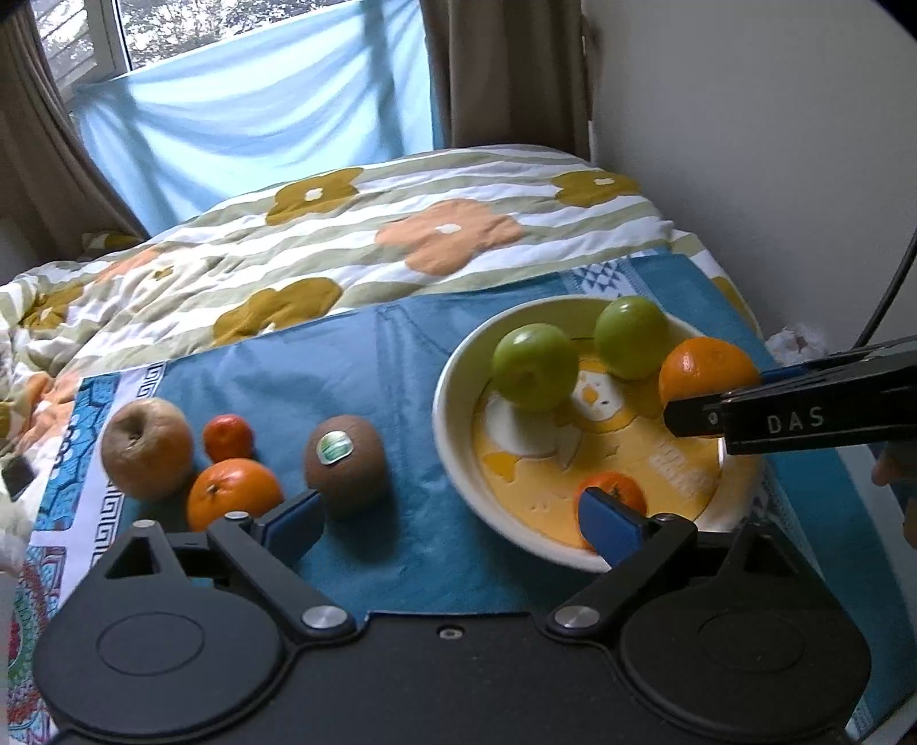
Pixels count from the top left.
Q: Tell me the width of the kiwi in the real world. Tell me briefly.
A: About 4.8 cm across.
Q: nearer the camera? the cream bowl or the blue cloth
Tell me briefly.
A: The cream bowl is nearer the lens.
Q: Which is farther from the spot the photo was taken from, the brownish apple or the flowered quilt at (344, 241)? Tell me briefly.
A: The flowered quilt is further away.
